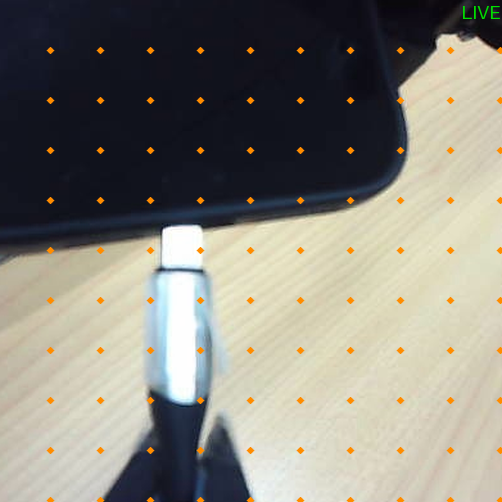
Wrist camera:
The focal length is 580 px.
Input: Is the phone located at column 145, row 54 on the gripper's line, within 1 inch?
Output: Nope.
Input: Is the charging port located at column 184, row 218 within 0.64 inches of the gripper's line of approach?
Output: Nope.
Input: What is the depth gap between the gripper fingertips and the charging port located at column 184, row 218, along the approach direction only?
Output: 0.4 inches.
